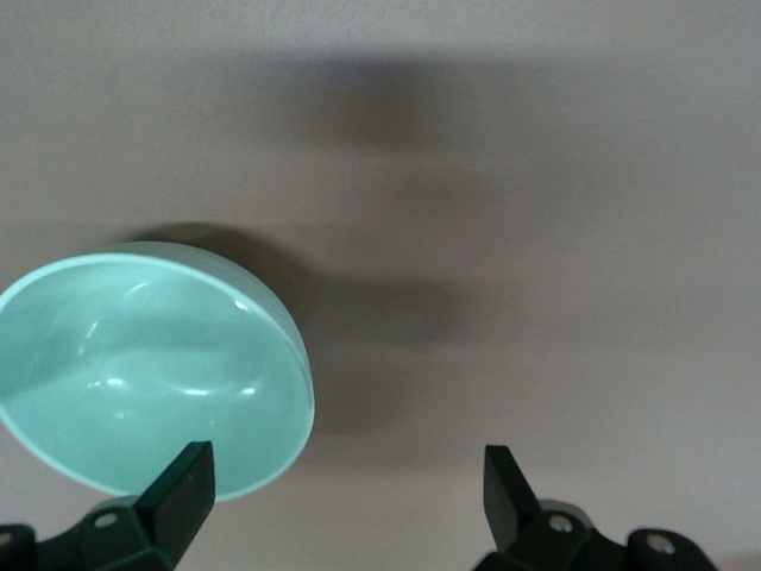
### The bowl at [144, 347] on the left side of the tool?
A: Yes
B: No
A

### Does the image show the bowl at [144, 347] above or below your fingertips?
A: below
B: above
B

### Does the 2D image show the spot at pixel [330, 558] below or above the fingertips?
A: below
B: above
A

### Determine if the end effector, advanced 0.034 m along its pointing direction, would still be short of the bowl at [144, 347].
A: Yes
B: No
A

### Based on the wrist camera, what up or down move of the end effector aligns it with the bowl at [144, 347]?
up: 0.019 m

